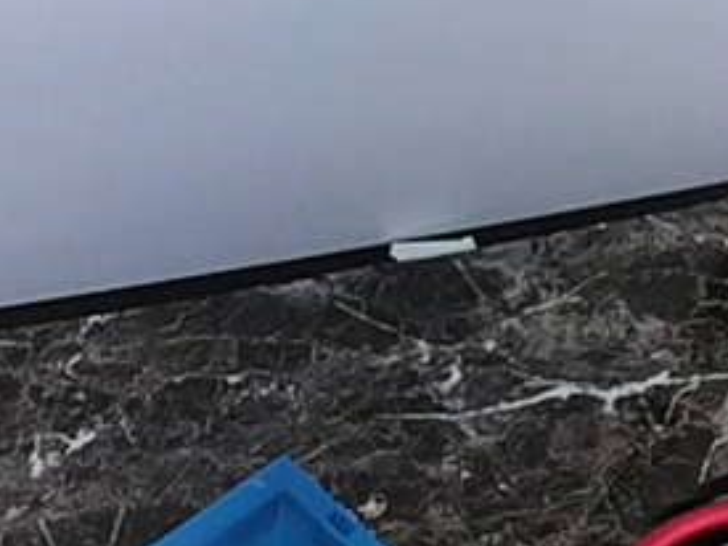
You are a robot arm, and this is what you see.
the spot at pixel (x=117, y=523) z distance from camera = 43.9 cm
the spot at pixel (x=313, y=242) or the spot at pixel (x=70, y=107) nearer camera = The spot at pixel (x=70, y=107)
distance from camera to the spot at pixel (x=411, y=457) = 49.5 cm
